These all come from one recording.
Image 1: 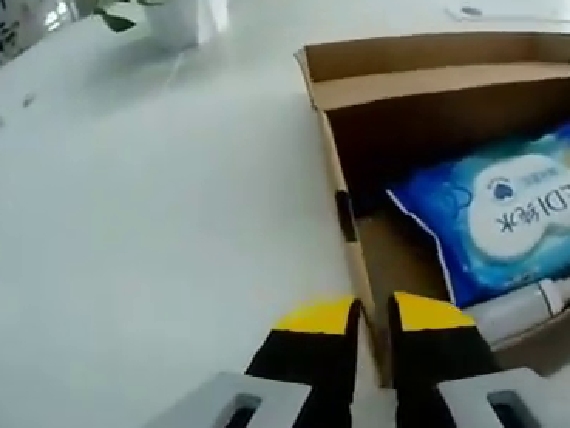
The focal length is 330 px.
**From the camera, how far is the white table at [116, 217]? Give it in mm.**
301

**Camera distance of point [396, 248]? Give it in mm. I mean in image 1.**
222

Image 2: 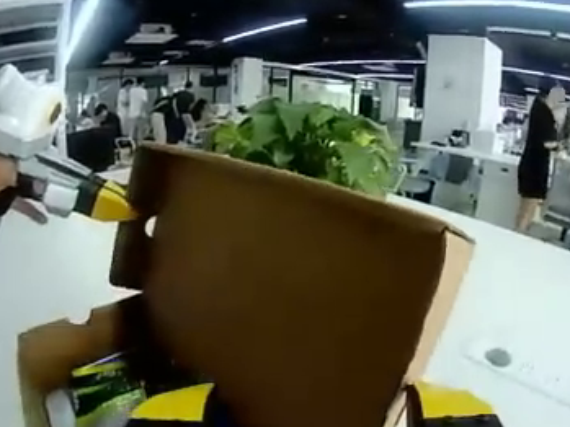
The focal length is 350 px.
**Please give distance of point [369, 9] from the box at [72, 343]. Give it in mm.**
5069

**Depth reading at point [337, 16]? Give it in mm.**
4572

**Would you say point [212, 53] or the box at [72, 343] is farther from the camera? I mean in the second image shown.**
point [212, 53]

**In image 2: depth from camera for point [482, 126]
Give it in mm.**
4596

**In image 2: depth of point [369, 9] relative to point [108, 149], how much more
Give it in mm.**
1367

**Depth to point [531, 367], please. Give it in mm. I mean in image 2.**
327

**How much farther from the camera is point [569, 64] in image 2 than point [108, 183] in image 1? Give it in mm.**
3617

